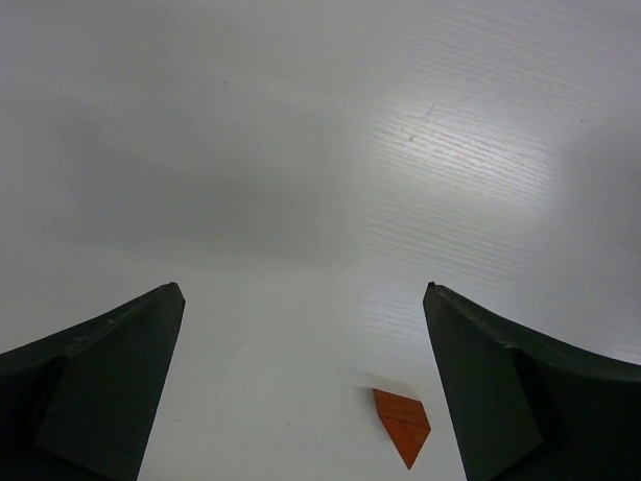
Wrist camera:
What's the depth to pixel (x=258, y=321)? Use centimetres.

29.4 cm

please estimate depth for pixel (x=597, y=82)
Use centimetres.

24.6 cm

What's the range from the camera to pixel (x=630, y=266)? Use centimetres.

28.3 cm

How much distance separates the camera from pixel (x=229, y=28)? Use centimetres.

23.5 cm

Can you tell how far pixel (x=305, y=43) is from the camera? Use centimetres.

23.8 cm

